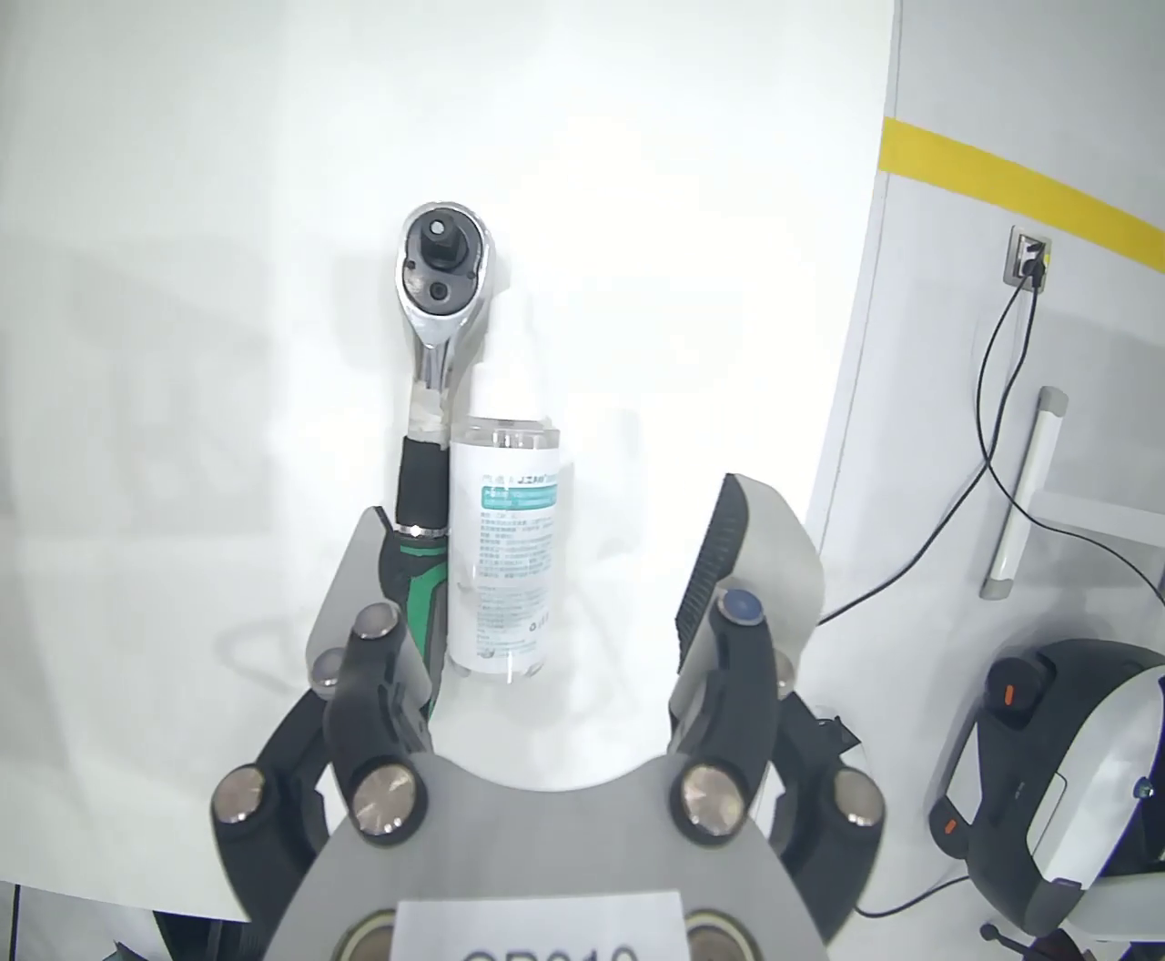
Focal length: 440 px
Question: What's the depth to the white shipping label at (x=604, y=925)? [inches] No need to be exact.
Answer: 2 inches

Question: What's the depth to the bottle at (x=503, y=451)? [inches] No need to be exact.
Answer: 6 inches

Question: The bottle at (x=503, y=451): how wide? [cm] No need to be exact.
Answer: 4 centimeters

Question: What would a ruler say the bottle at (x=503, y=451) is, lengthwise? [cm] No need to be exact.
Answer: 15 centimeters

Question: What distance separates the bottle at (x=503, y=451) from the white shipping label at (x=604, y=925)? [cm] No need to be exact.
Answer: 12 centimeters

